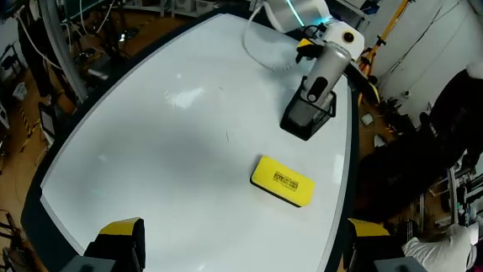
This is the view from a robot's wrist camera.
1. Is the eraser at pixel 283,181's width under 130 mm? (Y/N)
Y
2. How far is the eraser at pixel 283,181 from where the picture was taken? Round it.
28 cm
